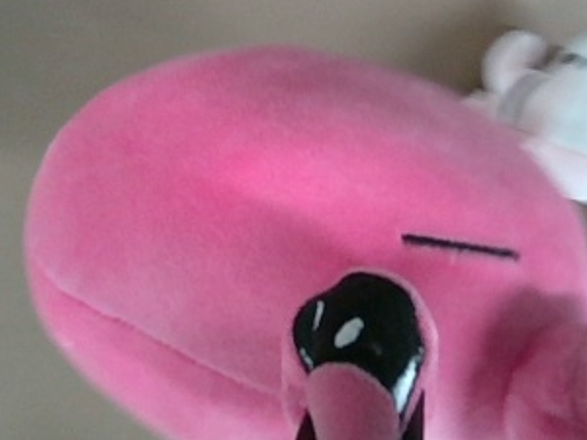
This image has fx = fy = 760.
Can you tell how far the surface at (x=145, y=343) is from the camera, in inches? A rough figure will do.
I'd say 7 inches.

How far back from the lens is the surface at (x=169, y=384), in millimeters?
187 millimeters from the camera.

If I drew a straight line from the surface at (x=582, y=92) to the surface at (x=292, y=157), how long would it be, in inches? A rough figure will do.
Somewhere around 12 inches.

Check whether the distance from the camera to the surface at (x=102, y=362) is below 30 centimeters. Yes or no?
yes

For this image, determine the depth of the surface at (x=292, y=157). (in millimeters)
It's roughly 184 millimeters from the lens.

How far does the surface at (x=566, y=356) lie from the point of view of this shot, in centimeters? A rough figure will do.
The depth is 17 centimeters.

